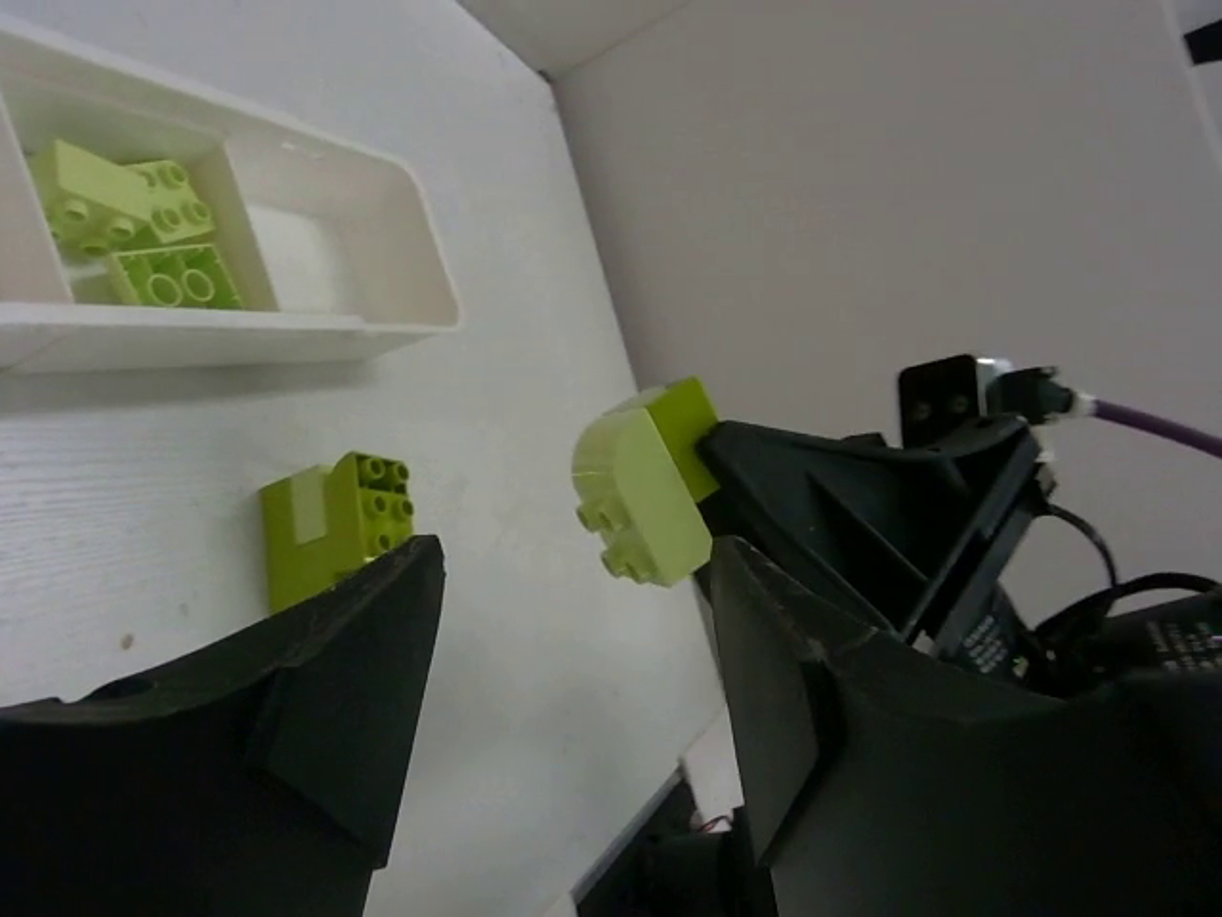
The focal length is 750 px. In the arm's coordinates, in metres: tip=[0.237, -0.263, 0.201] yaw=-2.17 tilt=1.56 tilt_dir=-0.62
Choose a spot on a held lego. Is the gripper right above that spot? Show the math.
Held lego: at (644, 484)
Going straight down, the gripper lands at: (41, 721)
Error right in the picture ≈ 0.036 m
Error up in the picture ≈ 0.041 m
Picture right, in the arm's axes = (cos(yaw), sin(yaw)) = (cos(-2.17), sin(-2.17)) = (-0.564, -0.826)
Picture up, in the arm's axes = (-sin(yaw), cos(yaw)) = (0.826, -0.564)
Move = error right · picture right + error up · picture up = 0.036 · (-0.564, -0.826) + 0.041 · (0.826, -0.564) = (0.014, -0.053) m
Goal = tip + move = (0.237, -0.263) + (0.014, -0.053) = (0.251, -0.316) m
Distance to move = √(0.014² + (-0.053)²) = 0.055 m
Lined up (within 0.02 m)? 0.055 ≥ 0.02, so no
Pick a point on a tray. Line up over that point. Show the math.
Tray: at (285, 337)
Going straight down, the gripper lands at: (41, 721)
Error right in the picture ≈ 0.002 m
Error up in the picture ≈ 0.146 m
Picture right, in the arm's axes = (cos(yaw), sin(yaw)) = (cos(-2.17), sin(-2.17)) = (-0.564, -0.826)
Picture up, in the arm's axes = (-sin(yaw), cos(yaw)) = (0.826, -0.564)
Move = error right · picture right + error up · picture up = 0.002 · (-0.564, -0.826) + 0.146 · (0.826, -0.564) = (0.119, -0.084) m
Goal = tip + move = (0.237, -0.263) + (0.119, -0.084) = (0.356, -0.347) m
Distance to move = √(0.119² + (-0.084)²) = 0.146 m
Already lined up (within 0.02 m)? 0.146 ≥ 0.02, so no
